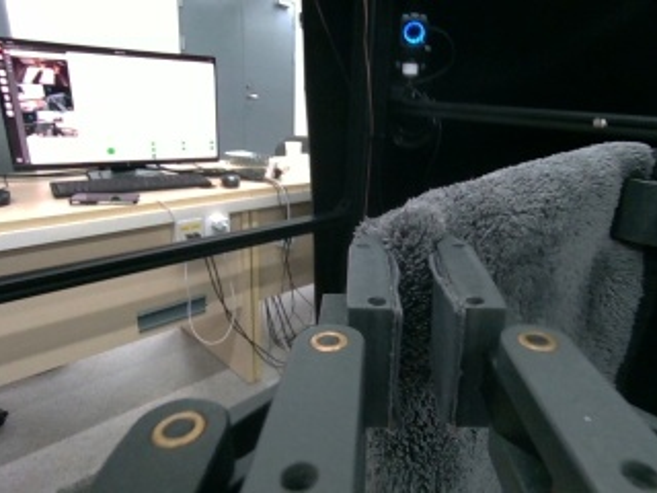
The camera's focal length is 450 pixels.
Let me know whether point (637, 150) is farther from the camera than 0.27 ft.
yes
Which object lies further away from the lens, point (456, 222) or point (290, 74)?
point (290, 74)
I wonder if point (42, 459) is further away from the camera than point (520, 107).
yes
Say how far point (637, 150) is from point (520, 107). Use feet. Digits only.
3.1
